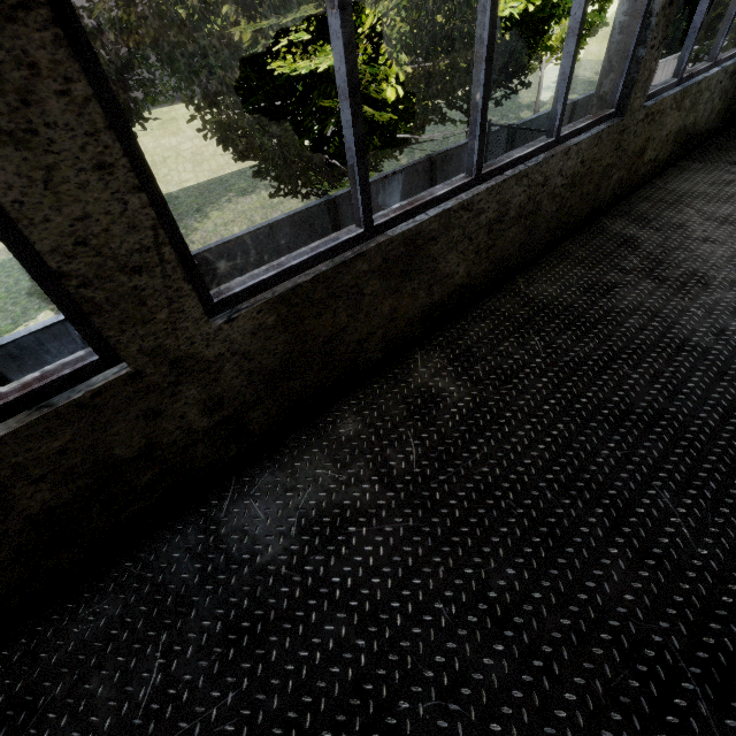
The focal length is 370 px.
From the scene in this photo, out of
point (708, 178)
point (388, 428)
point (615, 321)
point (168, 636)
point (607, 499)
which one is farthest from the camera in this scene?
point (708, 178)

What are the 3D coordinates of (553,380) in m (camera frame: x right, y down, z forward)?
(1.18, 0.08, 2.34)

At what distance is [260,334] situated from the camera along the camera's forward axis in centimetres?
174

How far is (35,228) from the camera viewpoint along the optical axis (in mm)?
1054

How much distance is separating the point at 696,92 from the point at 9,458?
6.30 meters

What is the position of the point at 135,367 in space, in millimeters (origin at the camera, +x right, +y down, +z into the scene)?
(-905, -2, 1431)

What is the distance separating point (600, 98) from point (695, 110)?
2035 millimetres

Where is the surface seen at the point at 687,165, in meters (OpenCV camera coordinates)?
(3.95, -2.51, 4.55)

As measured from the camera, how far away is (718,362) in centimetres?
230

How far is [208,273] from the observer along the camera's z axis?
6223 mm

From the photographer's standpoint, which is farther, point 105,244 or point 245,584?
point 245,584

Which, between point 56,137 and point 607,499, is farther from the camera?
point 607,499

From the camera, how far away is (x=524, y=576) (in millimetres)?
1585

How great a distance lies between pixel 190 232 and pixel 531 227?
16.9 m

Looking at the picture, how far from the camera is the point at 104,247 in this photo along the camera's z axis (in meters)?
1.18

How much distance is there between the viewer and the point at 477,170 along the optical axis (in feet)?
7.56

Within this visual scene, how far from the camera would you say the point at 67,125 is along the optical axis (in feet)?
3.27

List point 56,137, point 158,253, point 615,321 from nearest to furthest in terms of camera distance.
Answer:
point 56,137
point 158,253
point 615,321

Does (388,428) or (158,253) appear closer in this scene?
(158,253)

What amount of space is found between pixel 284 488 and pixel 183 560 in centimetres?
57

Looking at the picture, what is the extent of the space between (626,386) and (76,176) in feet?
9.09

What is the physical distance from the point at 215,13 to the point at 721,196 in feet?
25.4

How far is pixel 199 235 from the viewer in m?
16.0
